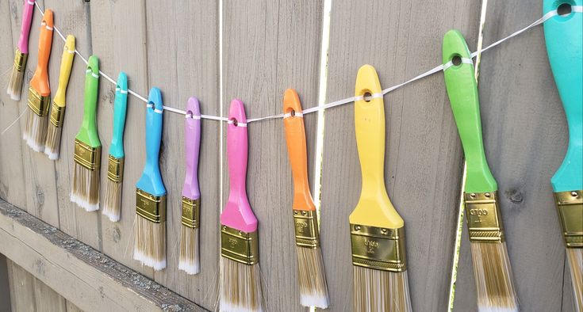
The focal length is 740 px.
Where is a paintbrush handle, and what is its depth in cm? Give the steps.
Pixel: (466, 112)
Opposite edges: (450, 30), (482, 192)
Size in pixels = √((482 - 450)² + (192 - 30)²) = 165 px
Physical size ≈ 12.0 cm
Distance = focal length × physical size / size in pixels = 740 × 12.0 / 165 = 53.8 cm
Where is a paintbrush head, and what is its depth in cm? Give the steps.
Pixel: (189, 236)
Opposite edges: (189, 273), (190, 199)
Size in pixels = √((190 - 189)² + (273 - 199)²) = 74 px
Physical size ≈ 7.6 cm
Distance = focal length × physical size / size in pixels = 740 × 7.6 / 74 = 76.0 cm
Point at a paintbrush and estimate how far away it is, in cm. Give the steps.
Pixel: (304, 209)
Opposite edges: (289, 89), (315, 306)
Size in pixels = √((315 - 289)² + (306 - 89)²) = 219 px
Physical size ≈ 19.2 cm
Distance = focal length × physical size / size in pixels = 740 × 19.2 / 219 = 64.9 cm
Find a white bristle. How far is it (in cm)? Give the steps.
Pixel: (150, 243)
Opposite edges: (144, 218), (155, 270)
Size in pixels = √((155 - 144)² + (270 - 218)²) = 53 px
Physical size ≈ 5.8 cm
Distance = focal length × physical size / size in pixels = 740 × 5.8 / 53 = 81.0 cm
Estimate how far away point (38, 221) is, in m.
1.040
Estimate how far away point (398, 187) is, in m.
0.595
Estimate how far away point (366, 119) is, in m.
0.587
